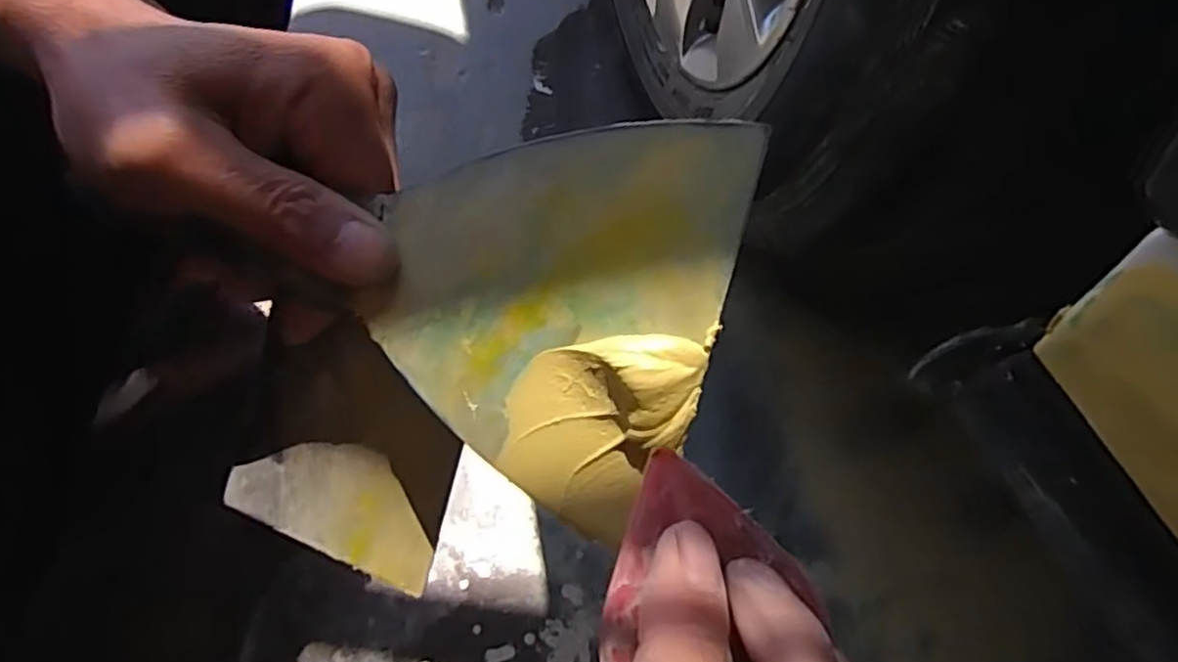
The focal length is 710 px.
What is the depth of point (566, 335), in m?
0.20
